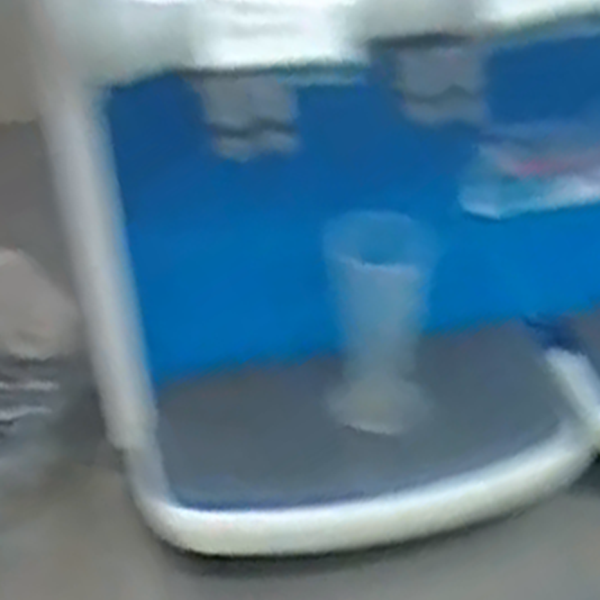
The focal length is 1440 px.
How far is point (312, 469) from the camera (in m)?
0.832
